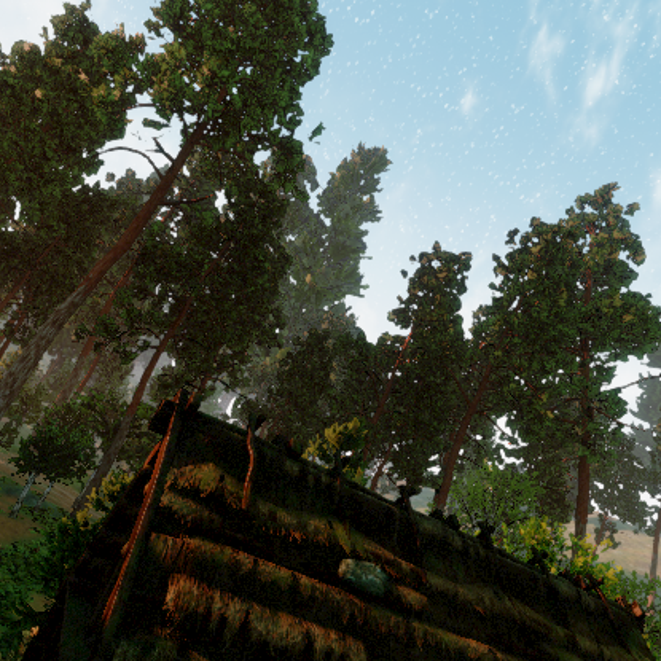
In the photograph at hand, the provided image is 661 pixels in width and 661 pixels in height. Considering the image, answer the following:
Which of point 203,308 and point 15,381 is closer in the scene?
point 15,381

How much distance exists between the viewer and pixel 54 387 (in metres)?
70.0

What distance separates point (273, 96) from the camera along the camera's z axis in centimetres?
3693

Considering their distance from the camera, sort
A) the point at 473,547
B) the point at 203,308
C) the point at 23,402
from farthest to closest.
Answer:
1. the point at 23,402
2. the point at 203,308
3. the point at 473,547

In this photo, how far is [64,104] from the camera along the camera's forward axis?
41.4 meters

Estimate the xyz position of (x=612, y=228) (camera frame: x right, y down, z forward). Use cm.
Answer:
(3648, -1326, 6603)

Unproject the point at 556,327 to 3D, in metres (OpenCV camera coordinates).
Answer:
(21.93, -0.37, 49.58)

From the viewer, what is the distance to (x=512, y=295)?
48745mm

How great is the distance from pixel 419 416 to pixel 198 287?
2271 centimetres

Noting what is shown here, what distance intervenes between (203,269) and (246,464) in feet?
121

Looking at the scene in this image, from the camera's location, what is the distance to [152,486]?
7.61 meters

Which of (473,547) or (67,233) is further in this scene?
(67,233)

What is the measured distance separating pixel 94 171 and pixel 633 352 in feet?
182

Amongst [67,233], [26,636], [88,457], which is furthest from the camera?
[67,233]

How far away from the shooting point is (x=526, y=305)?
51400 millimetres

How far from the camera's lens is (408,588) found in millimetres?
8923

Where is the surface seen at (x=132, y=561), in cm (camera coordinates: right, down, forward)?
(-254, 296, 658)

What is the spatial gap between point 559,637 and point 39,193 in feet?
156

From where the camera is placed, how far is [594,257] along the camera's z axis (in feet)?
200

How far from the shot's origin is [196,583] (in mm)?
6721

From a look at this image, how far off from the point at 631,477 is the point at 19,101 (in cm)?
8494

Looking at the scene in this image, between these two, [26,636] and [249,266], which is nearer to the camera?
[26,636]

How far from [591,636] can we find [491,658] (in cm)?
406
